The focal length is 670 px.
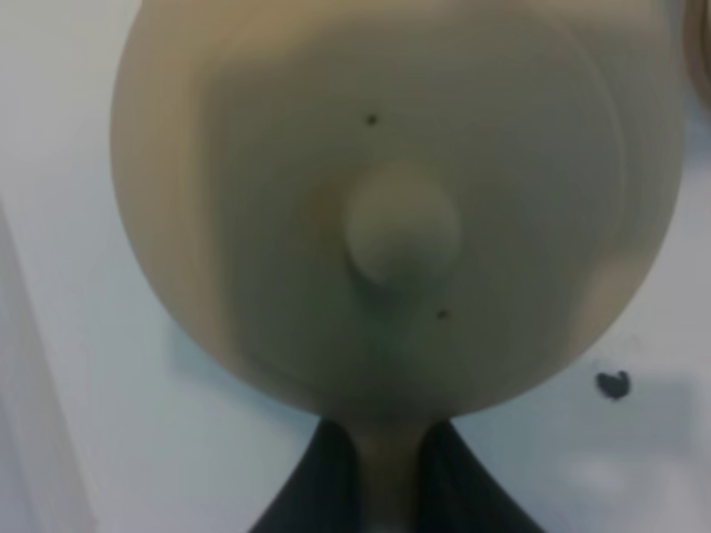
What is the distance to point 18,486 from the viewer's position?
13.52 inches

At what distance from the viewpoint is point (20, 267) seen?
0.33m

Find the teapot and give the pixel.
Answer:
[400,212]

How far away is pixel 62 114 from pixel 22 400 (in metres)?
0.14

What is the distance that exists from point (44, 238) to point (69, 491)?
125 mm

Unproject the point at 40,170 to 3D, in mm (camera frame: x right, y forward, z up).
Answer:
(-144, 313, 43)

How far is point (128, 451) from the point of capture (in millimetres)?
317

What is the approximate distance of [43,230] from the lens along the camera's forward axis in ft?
1.05

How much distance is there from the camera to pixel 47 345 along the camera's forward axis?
330mm

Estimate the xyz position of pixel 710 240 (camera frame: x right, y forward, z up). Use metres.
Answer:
(0.108, 0.207, 0.007)

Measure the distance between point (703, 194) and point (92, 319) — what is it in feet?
0.83

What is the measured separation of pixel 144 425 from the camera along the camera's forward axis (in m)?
0.30

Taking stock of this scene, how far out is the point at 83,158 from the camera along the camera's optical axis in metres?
0.30

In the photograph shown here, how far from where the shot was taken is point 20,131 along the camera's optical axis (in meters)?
0.31

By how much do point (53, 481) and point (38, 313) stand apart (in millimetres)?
85
